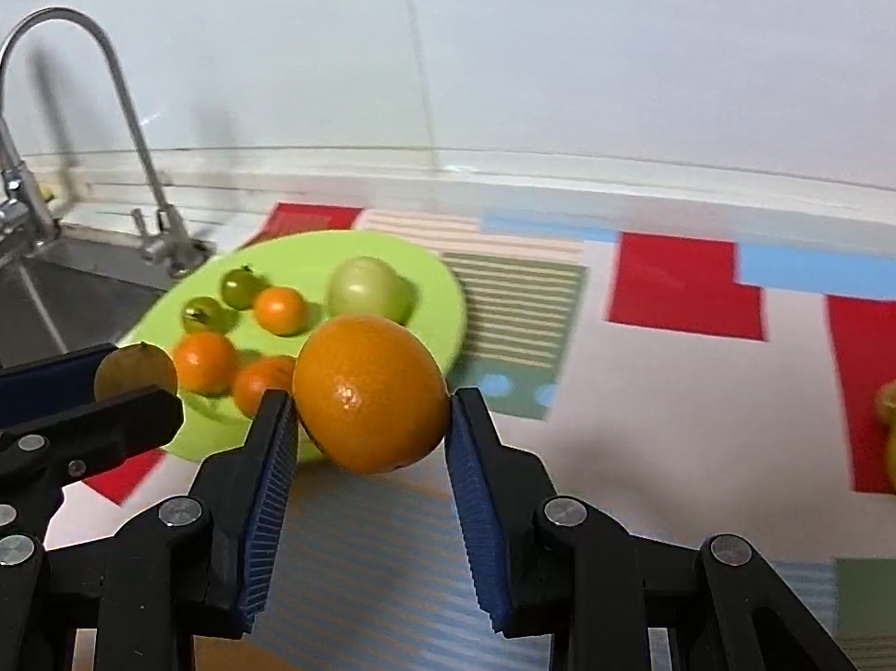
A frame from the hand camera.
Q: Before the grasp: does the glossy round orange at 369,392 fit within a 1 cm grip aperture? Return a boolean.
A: false
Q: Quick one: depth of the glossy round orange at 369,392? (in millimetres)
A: 109
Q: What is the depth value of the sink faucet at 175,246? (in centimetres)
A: 49.7
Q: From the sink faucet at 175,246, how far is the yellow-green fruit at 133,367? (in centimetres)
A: 35.5
